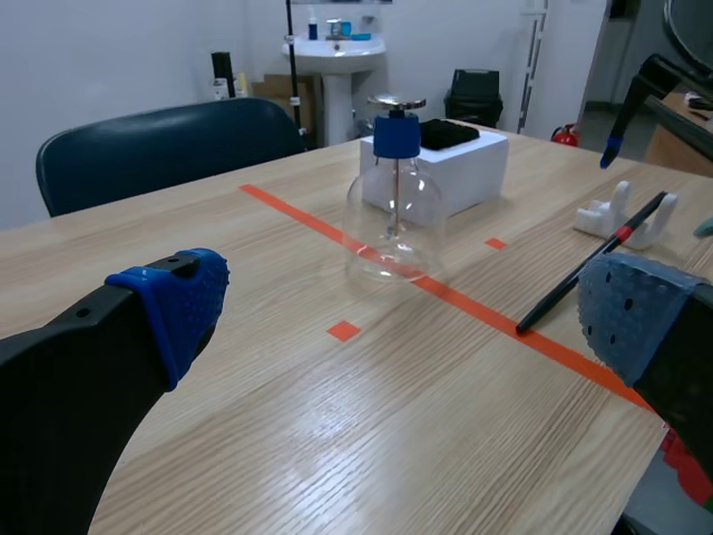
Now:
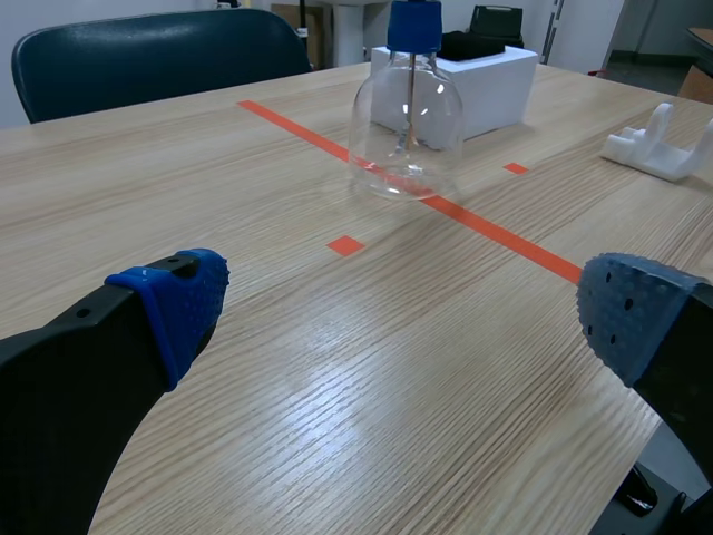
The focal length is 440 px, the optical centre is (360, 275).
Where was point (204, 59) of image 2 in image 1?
[207, 146]
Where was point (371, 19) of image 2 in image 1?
[358, 86]
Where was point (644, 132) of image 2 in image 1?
[609, 205]
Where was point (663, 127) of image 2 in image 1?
[624, 201]
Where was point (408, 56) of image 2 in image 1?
[392, 161]
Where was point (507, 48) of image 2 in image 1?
[481, 133]
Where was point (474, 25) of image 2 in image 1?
[455, 86]
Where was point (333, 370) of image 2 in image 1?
[337, 456]
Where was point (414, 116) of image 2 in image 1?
[400, 209]
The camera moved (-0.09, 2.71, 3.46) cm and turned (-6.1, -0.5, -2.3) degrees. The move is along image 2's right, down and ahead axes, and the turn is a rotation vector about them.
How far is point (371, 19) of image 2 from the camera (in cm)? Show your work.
Same point in image 1: (358, 86)
Lens distortion: small
Corrected for the turn = (358, 86) rotated by (6.1, 0.5, 2.3) degrees = (371, 28)
Shift in y = 28 − 19 = 9 px, too small to triangulate
Depth by eye ≈ 239.0 cm
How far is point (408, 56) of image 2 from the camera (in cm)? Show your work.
Same point in image 1: (392, 161)
Lens distortion: small
Corrected for the turn = (392, 161) rotated by (6.1, 0.5, 2.3) degrees = (403, 111)
Shift in y = 111 − 56 = 55 px
Pixels from centre = 111 − 275 = -164 px
Depth = (focal length × move down − pixels from centre × move ahead) / shift = (440 × 2.71 − (-164) × 3.46) / 55 = (1192.4 − (-567.44)) / 55 = 1759.84 / 55 = 32.0 cm
